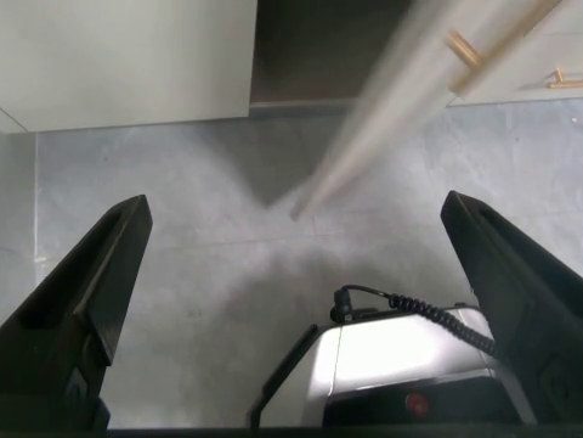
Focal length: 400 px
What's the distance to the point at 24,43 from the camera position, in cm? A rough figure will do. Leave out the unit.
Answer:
47
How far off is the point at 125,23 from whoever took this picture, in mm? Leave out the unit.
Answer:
465
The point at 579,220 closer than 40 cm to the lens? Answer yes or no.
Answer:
No
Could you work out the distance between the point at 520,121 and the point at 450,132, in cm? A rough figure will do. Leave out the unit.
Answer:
19
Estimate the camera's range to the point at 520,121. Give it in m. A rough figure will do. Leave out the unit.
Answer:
0.98
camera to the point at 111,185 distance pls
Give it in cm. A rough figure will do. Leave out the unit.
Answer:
80
